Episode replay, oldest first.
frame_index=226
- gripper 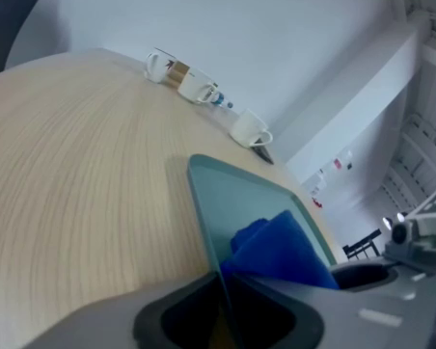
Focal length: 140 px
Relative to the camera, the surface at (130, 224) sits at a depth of 9 centimetres.
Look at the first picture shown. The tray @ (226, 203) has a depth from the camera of 18 centimetres.
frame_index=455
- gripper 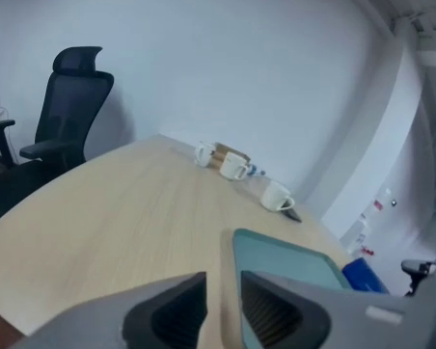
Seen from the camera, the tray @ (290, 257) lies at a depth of 28 centimetres.
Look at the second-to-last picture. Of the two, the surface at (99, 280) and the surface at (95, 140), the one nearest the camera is the surface at (99, 280).
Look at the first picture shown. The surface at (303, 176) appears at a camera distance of 129 centimetres.
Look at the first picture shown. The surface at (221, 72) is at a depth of 76 centimetres.
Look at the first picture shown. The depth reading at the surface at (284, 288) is 6 centimetres.
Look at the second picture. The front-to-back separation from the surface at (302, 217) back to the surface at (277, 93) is 30 centimetres.
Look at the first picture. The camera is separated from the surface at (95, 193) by 9 centimetres.
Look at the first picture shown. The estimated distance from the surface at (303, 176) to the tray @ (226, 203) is 137 centimetres.
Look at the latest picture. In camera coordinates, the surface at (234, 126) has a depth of 93 centimetres.
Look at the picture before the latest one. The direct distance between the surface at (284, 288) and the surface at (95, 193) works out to 14 centimetres.
